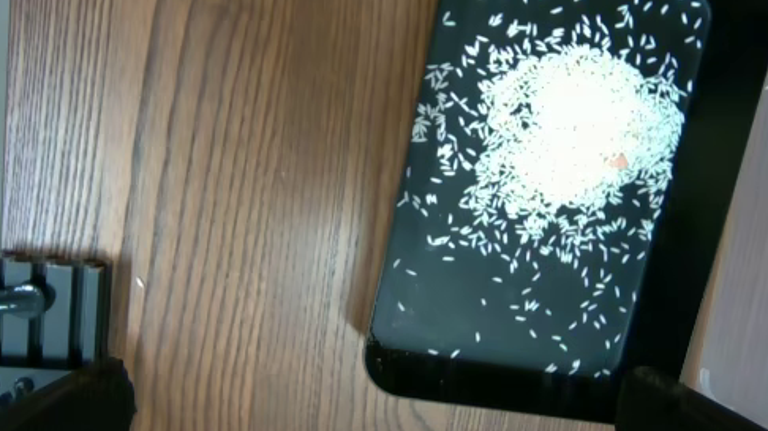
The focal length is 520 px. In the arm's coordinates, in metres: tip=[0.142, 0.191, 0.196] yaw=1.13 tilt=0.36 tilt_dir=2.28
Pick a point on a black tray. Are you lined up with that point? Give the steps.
Black tray: pixel (454, 352)
Spot straight below the gripper: (319, 219)
Gap right in the picture ≈ 0.081 m
Gap up in the picture ≈ -0.083 m
Picture right, in the arm's axes = (cos(yaw), sin(yaw)) = (cos(1.13), sin(1.13)) = (0.427, 0.904)
Picture up, in the arm's axes = (-sin(yaw), cos(yaw)) = (-0.904, 0.427)
Move = gap right × picture right + gap up × picture up = 0.081 × (0.427, 0.904) + (-0.083) × (-0.904, 0.427) = (0.110, 0.038) m
Target = tip + move = (0.142, 0.191) + (0.110, 0.038) = (0.252, 0.229) m
Distance to move = √(0.110² + 0.038²) = 0.116 m
Lined up (within 0.02 m)? 0.116 ≥ 0.02, so no
